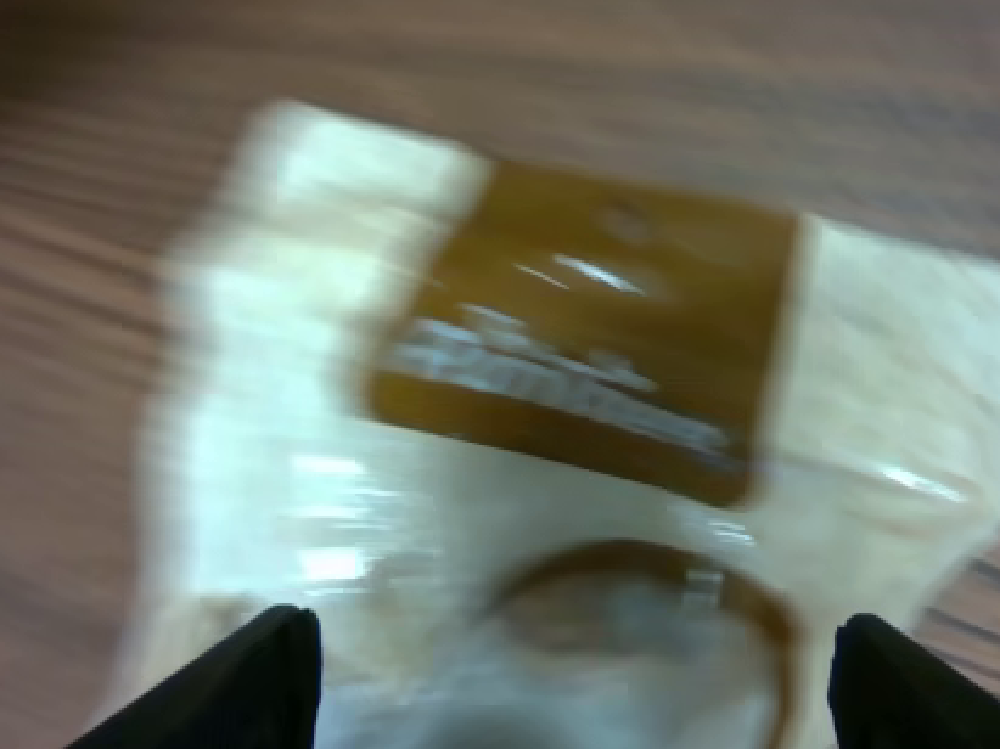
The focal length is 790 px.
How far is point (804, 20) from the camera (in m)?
0.17
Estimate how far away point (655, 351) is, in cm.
15.9
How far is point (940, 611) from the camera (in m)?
0.15
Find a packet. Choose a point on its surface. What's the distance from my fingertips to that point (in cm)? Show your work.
Where the fingertips would meet: at (580, 651), depth ≈ 9.5 cm
Packet: at (592, 426), depth ≈ 15.8 cm
Forward = object depth − fingertip depth = 15.8 − 9.5 = 6.3 cm
Right of the fingertips ≈ 0.2 cm
Down from the fingertips ≈ -2.2 cm
Distance = √(forward² + right² + down²) = √(6.3² + 0.2² + (-2.2)²) = 6.7 cm
